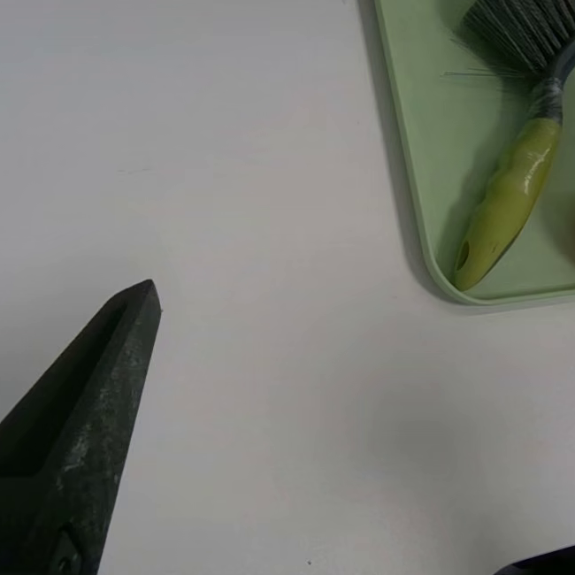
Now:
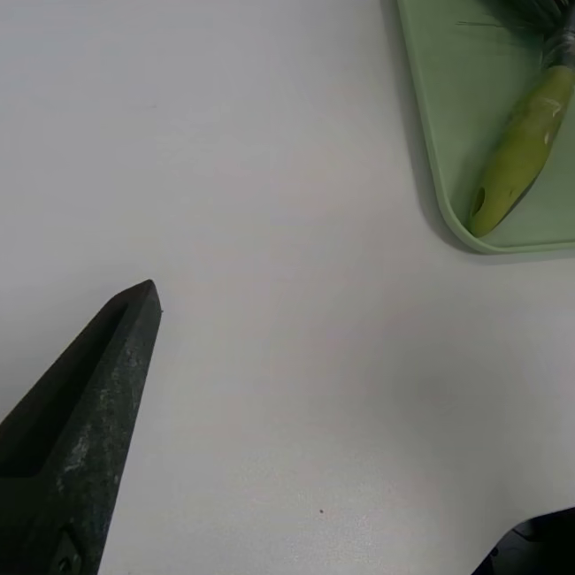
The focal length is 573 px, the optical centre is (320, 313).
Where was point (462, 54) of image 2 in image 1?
[448, 104]
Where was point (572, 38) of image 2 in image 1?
[557, 89]
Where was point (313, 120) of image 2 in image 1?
[301, 178]
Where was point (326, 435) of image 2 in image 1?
[314, 488]
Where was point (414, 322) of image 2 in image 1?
[399, 375]
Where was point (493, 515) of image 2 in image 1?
[475, 561]
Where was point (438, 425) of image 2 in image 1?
[422, 475]
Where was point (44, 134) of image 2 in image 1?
[40, 202]
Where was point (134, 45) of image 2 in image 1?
[126, 110]
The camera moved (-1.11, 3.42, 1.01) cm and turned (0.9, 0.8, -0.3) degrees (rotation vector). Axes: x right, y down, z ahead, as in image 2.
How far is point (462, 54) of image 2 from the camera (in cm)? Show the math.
In image 1: (448, 104)
Lens distortion: small
Corrected for the turn = (448, 104) rotated by (-0.9, -0.8, 0.3) degrees = (440, 115)
Parallax in y = 115 - 54 = 61 px
Pixels from centre = 115 - 313 = -198 px
Depth = (focal length · move down - pixels from centre · move ahead) / parallax = (573 · 3.42 - (-198) · 1.01) / 61 = (1959.66 - (-199.98)) / 61 = 2159.64 / 61 = 35.4 cm
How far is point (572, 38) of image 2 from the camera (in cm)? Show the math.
In image 1: (557, 89)
Lens distortion: small
Corrected for the turn = (557, 89) rotated by (-0.9, -0.8, 0.3) degrees = (547, 102)
Parallax in y = 102 - 38 = 64 px
Pixels from centre = 102 - 313 = -211 px
Depth = (focal length · move down - pixels from centre · move ahead) / parallax = (573 · 3.42 - (-211) · 1.01) / 64 = (1959.66 - (-213.11)) / 64 = 2172.77 / 64 = 33.9 cm
